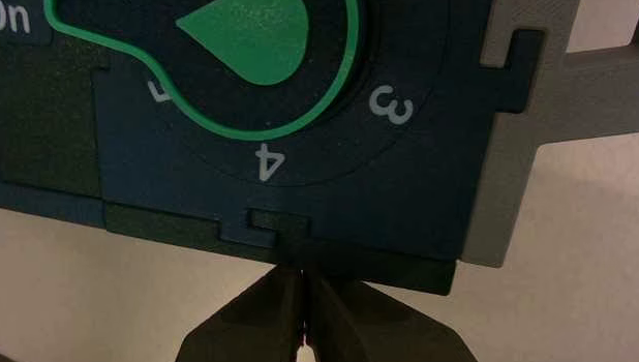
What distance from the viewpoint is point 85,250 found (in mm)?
237

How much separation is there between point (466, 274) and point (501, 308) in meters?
0.022

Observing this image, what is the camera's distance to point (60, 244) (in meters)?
0.239

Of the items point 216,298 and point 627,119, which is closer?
point 627,119

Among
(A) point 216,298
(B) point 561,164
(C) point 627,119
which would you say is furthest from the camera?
(A) point 216,298

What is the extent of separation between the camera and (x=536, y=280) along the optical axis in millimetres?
196

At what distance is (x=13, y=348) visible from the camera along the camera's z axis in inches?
10.77

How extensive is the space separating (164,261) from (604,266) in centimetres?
20.3

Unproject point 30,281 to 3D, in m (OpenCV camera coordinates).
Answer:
(-0.178, 0.062, 0.252)

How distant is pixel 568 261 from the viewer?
0.192 meters

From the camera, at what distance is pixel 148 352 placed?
0.250 metres

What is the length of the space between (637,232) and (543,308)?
0.156ft

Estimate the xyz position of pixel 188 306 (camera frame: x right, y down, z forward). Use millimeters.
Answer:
(-72, 69, 234)

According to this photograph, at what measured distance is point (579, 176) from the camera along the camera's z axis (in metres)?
0.181

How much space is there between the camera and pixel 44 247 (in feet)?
0.795

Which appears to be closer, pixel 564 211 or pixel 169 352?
pixel 564 211

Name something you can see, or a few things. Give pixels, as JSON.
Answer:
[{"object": "grey side handle", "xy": [607, 71]}, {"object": "green knob", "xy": [254, 30]}]

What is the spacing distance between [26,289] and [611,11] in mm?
324
